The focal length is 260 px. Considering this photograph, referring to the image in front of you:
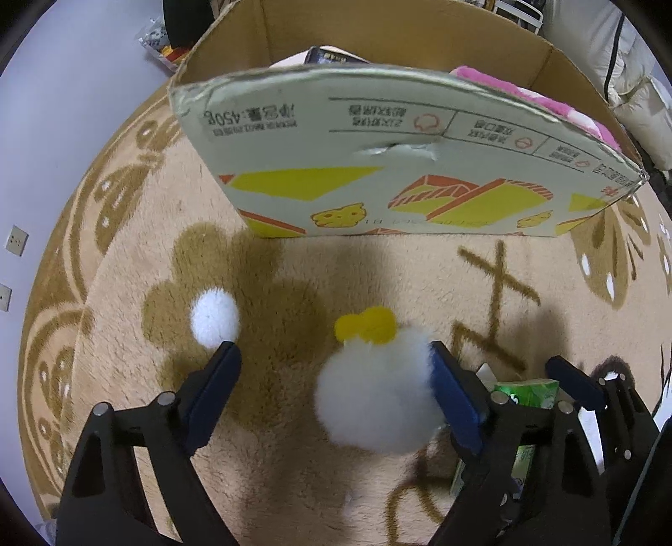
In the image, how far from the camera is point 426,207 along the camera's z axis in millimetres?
118

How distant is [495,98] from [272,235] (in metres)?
0.128

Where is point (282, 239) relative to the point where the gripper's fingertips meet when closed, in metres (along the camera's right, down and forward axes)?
(-0.029, -0.055, 0.020)

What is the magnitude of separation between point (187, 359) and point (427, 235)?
162mm

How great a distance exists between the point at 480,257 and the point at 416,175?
9.1 cm

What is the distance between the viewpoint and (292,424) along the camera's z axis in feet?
0.383

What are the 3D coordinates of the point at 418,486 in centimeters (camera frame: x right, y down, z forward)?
(5.0, 12.4, 10.7)

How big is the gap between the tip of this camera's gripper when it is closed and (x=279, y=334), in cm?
2.8

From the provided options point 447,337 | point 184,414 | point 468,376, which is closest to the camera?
point 184,414

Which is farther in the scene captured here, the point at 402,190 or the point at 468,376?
the point at 402,190

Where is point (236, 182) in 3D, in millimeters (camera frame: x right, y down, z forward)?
(-37, -35, 91)

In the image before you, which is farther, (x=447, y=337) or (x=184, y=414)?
(x=447, y=337)

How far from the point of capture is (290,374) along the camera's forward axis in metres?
0.125

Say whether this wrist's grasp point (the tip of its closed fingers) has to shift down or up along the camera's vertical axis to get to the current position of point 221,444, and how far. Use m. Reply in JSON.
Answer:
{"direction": "down", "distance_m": 0.059}

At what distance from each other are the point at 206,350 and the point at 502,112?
168 millimetres

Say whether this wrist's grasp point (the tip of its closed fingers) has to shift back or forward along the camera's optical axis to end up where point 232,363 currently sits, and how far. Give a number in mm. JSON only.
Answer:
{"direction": "back", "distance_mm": 34}

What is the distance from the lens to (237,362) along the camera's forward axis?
0.102m

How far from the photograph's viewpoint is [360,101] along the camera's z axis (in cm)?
5.6

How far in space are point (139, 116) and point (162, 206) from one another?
20.3cm

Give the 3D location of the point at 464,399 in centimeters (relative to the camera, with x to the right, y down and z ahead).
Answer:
(4.4, 4.2, 7.1)

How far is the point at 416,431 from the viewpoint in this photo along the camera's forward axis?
114 mm

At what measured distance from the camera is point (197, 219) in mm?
152

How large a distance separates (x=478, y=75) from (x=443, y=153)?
3.37 inches

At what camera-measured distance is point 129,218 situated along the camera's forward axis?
0.151m

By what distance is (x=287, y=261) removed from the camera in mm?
146

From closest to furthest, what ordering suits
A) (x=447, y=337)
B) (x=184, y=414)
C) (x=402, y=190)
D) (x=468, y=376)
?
(x=184, y=414) → (x=468, y=376) → (x=402, y=190) → (x=447, y=337)
